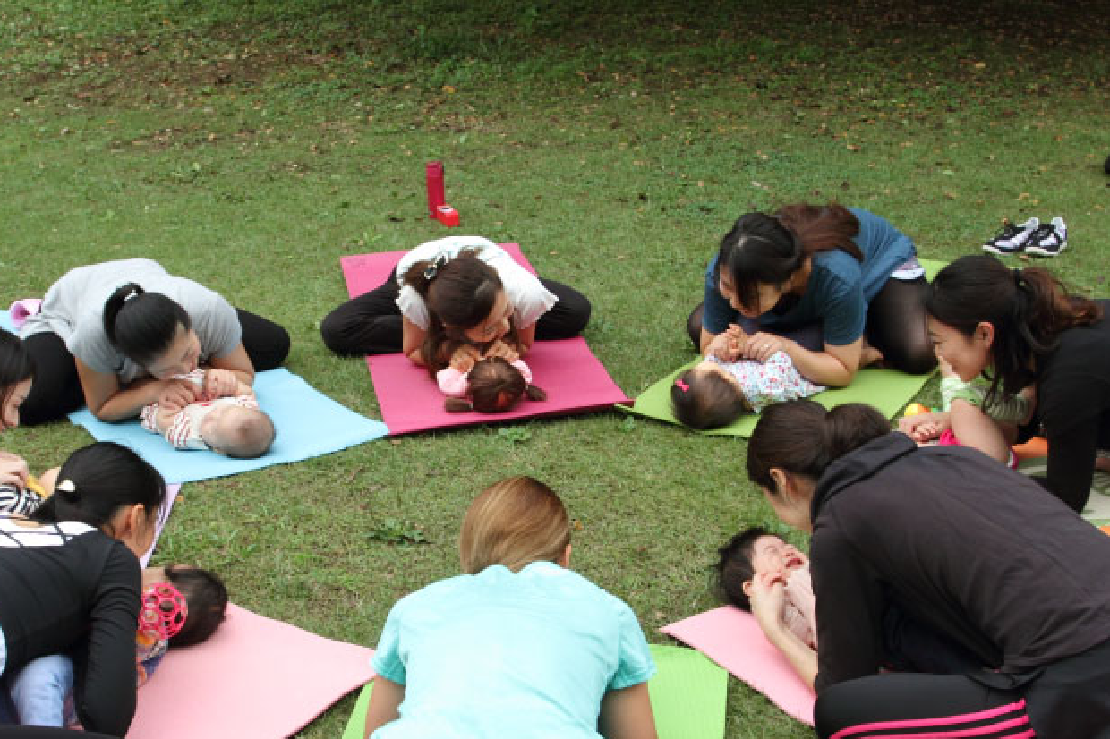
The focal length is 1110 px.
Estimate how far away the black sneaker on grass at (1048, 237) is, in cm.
667.2
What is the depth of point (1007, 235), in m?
6.754
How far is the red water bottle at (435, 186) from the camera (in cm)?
774.2
